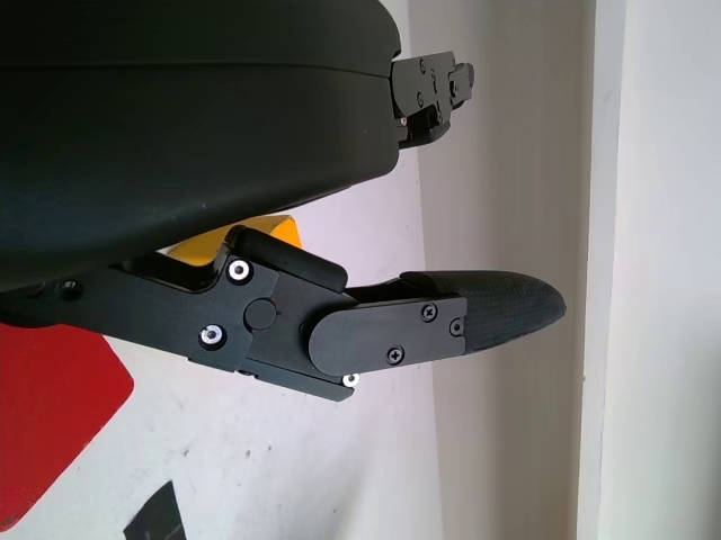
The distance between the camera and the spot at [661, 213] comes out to 0.476 m.
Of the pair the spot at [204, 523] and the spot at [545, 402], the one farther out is the spot at [545, 402].
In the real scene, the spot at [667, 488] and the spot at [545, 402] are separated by 0.200 m, point to point.
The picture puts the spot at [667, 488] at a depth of 0.587 m.
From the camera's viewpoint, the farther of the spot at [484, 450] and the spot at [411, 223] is the spot at [484, 450].
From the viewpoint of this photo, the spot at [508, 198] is 0.516 m away.
